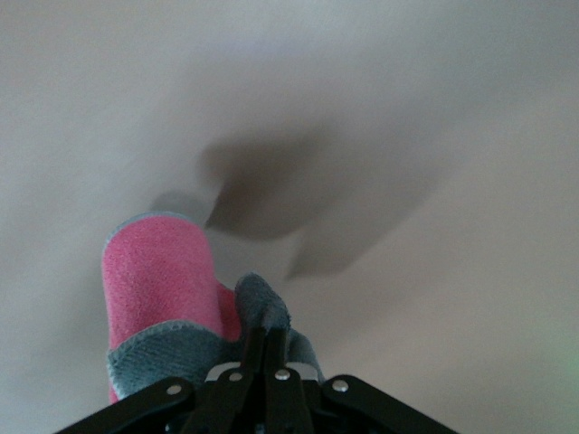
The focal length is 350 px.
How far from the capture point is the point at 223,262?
30.1 centimetres

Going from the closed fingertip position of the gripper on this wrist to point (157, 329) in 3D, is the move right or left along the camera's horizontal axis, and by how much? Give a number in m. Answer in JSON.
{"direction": "left", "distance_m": 0.047}

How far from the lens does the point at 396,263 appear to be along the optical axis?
0.301 metres

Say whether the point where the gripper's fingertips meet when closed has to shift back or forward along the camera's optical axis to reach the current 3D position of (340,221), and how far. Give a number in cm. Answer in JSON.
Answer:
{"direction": "forward", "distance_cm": 11.8}

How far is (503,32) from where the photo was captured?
21.7 cm

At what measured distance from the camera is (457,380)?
373mm

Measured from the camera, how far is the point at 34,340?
0.345 m

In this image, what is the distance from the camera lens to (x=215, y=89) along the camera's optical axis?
0.235m

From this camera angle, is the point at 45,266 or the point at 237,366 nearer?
the point at 237,366

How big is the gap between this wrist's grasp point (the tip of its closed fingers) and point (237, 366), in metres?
0.040

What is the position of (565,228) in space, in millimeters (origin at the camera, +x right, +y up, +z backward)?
(225, -8, -284)

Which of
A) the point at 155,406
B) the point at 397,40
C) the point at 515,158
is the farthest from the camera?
the point at 515,158

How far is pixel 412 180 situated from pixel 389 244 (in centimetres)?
5.8

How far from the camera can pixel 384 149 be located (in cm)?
25.4

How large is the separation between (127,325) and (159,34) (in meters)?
0.176

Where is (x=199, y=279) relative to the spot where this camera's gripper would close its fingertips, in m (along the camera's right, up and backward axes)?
(-0.039, 0.026, -0.026)

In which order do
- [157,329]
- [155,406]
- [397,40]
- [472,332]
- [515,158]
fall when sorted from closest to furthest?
[155,406] < [157,329] < [397,40] < [515,158] < [472,332]

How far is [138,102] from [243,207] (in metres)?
0.104

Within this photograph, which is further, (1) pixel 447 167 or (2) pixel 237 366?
(1) pixel 447 167

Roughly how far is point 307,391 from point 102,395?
1.214 ft

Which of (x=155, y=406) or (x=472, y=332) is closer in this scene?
(x=155, y=406)

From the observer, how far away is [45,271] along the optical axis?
307 millimetres

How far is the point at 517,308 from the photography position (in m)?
0.325

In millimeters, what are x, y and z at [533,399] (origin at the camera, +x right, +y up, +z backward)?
(270, -202, -388)

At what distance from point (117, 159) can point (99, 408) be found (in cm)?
30.3

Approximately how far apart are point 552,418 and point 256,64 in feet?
1.637

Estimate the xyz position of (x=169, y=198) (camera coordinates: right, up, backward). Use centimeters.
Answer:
(-9.5, 1.6, -27.3)
